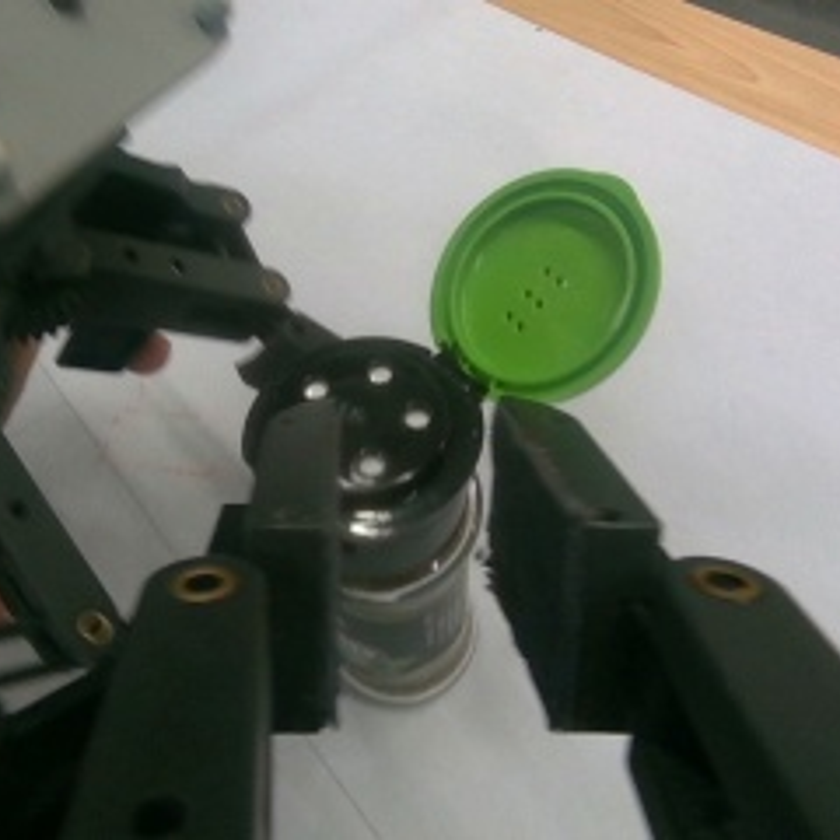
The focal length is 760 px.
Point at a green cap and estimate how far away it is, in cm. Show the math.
Position in the image: (547, 271)
Edge pixels: (440, 268), (655, 299)
Size in pixels = sqrt((655 - 440)^2 + (299 - 268)^2) = 217 px
True size ≈ 3.7 cm
Distance = focal length * true size / size in pixels = 760 * 3.7 / 217 = 13.0 cm
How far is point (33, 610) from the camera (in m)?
0.121
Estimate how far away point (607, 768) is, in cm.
18.6
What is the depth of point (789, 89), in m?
0.357
